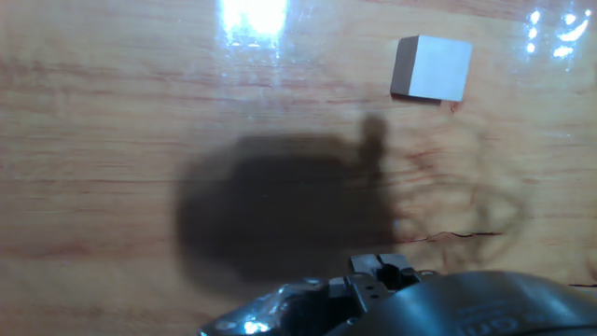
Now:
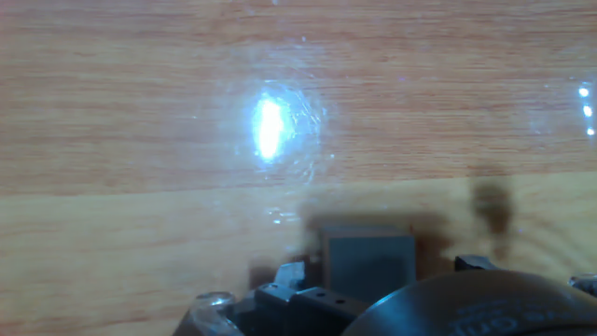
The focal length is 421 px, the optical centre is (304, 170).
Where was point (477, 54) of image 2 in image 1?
out of view
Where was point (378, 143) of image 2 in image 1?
out of view
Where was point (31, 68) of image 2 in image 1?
out of view
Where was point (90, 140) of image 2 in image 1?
out of view
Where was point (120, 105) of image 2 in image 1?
out of view
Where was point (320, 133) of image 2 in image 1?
out of view
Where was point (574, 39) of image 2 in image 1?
out of view
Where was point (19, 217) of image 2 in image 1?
out of view
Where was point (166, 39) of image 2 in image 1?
out of view
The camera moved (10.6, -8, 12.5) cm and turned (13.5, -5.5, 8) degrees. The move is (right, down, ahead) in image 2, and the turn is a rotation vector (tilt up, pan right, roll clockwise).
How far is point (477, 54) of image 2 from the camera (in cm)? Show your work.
In image 1: out of view, so can't triangulate
Depth ≈ 29.1 cm
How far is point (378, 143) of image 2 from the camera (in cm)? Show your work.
In image 1: out of view, so can't triangulate
Depth ≈ 28.8 cm
